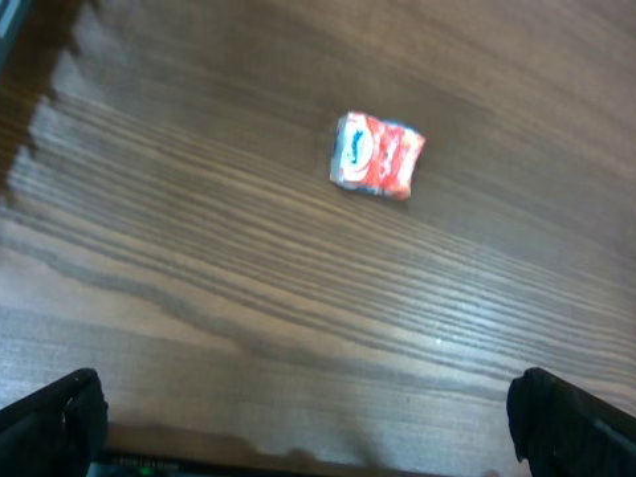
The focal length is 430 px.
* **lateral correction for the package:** Right.
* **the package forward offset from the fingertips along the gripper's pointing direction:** 26 centimetres.
